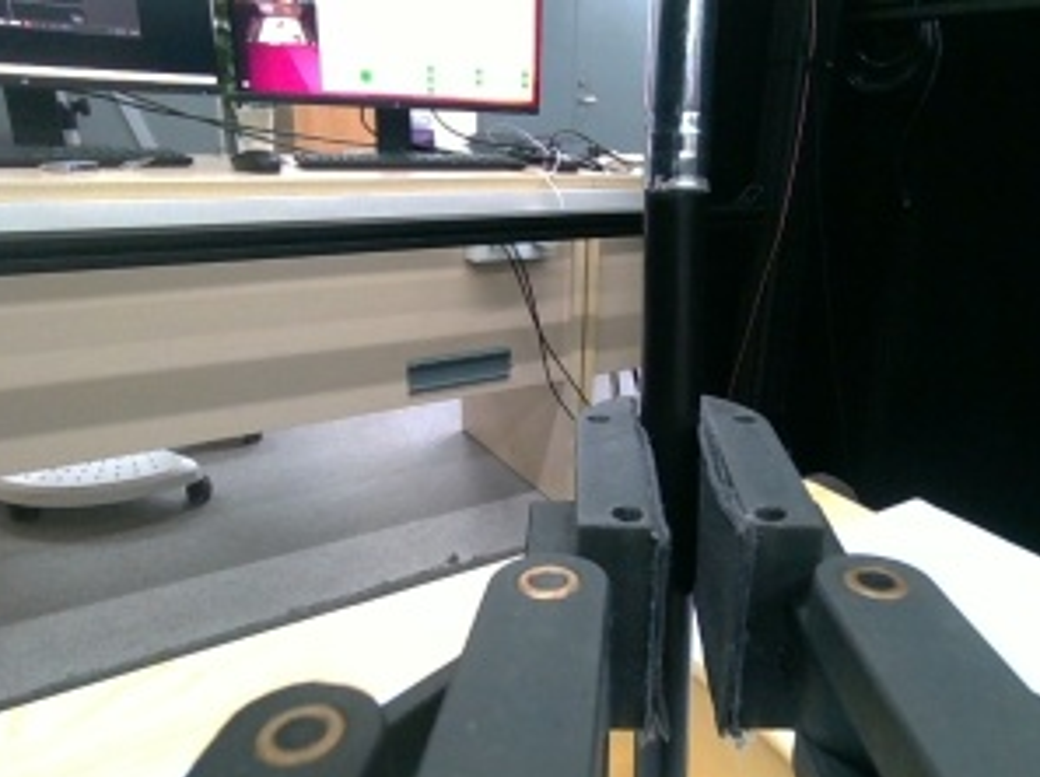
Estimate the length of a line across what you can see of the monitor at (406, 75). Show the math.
Actual size ~ 61.3 cm
Opposite edges: (232, 75), (537, 75)
Apparent size = 537 - 232 = 305 px
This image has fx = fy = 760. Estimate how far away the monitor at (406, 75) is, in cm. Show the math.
Depth = focal length * actual size / apparent size = 760 * 61.3 / 305 = 152.7 cm
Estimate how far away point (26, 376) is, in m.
1.11
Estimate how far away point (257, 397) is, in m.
1.31
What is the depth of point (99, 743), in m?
0.31
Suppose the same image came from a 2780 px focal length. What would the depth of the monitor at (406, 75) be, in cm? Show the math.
Depth = focal length * actual size / apparent size = 2780 * 61.3 / 305 = 558.7 cm
